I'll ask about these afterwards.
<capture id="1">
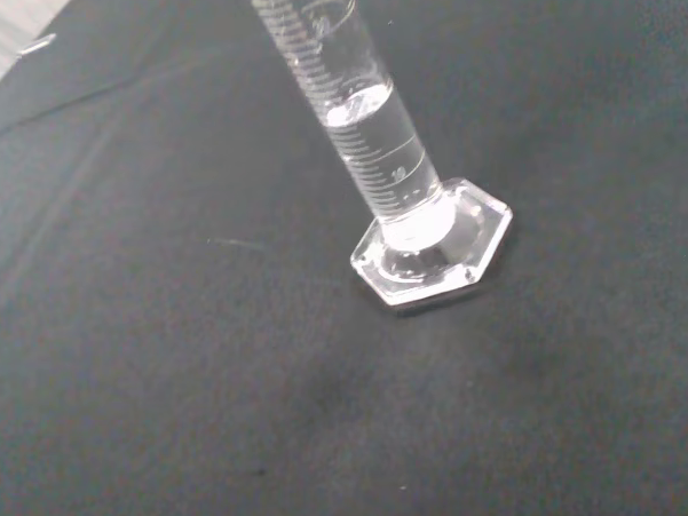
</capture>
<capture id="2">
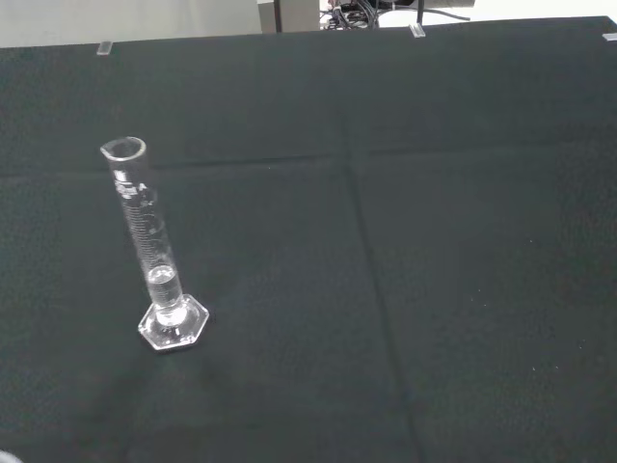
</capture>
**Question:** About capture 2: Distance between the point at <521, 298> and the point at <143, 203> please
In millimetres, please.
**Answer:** 354

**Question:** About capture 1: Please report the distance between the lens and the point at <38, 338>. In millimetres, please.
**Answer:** 343

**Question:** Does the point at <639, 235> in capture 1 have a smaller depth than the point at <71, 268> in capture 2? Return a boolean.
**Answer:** True

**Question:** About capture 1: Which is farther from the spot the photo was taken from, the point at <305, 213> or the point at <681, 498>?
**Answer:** point at <305, 213>

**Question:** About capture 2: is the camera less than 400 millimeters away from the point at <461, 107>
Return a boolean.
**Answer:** False

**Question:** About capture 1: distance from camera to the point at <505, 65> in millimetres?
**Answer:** 325

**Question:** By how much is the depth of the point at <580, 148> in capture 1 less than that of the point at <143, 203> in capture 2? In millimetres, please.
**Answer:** 161

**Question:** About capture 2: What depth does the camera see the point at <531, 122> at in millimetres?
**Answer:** 768

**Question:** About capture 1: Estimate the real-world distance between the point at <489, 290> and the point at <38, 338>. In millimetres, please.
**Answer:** 226

